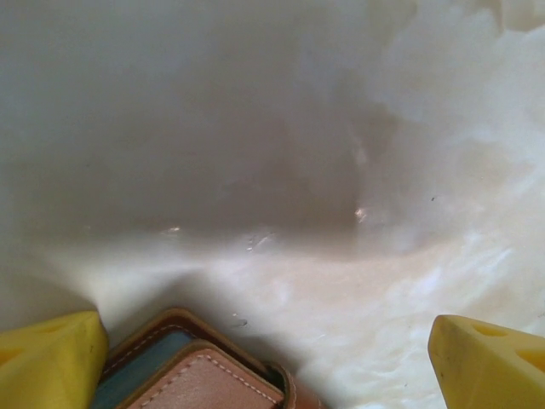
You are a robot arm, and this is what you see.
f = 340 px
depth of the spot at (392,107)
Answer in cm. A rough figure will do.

~9 cm

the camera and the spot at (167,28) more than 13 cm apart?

No

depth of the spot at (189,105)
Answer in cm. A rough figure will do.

~7 cm

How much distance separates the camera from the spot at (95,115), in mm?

~70 mm

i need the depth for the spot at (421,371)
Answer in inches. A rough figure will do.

~6 in

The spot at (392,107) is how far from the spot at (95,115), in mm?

~71 mm

